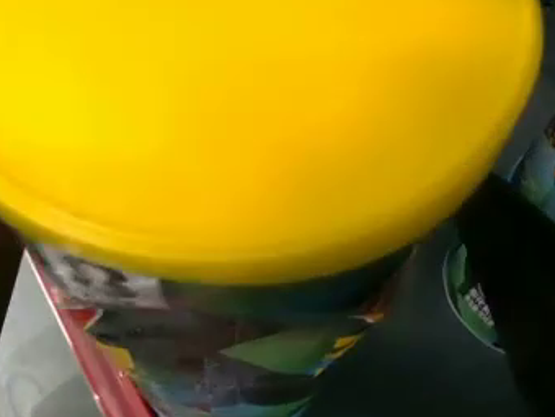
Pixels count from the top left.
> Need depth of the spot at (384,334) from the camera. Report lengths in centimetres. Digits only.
24.8
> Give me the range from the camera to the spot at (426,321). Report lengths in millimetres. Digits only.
252
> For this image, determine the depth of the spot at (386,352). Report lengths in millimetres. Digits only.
243
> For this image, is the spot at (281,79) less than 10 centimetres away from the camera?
Yes
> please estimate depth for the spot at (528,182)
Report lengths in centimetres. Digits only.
20.8
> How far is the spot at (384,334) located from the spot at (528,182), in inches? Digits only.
3.5
